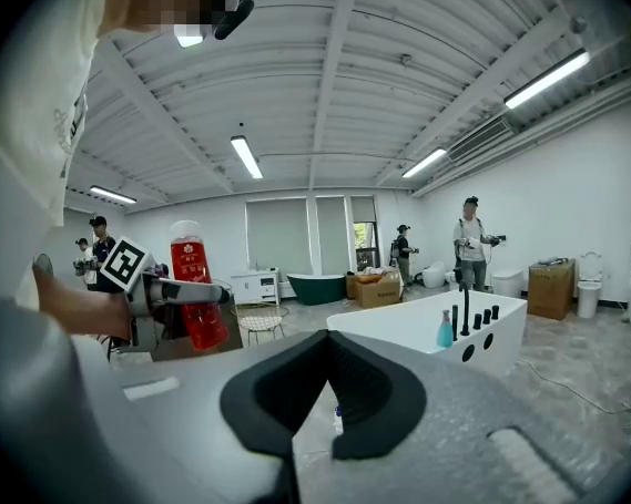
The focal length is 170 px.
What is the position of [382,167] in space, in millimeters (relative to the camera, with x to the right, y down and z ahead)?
(1418, -1844, 3273)

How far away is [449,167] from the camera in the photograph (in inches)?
106.42

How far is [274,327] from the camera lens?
1.424 m

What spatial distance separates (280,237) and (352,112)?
2.970 metres

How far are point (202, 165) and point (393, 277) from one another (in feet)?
12.330

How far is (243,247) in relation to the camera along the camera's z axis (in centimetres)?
391.5

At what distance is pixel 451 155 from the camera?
2.211 meters

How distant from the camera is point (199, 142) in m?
1.998

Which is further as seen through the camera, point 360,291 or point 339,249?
point 339,249

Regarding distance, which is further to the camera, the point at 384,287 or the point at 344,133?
the point at 384,287

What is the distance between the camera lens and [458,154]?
2.095m

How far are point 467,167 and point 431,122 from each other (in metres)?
1.317

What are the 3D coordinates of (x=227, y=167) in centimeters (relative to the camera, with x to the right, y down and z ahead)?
(-168.7, -159.9, 287.3)

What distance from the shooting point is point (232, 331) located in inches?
52.95

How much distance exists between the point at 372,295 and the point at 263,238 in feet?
9.051

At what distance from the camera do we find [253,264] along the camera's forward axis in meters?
3.948

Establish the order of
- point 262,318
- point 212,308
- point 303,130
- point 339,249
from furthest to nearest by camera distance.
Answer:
1. point 339,249
2. point 303,130
3. point 262,318
4. point 212,308
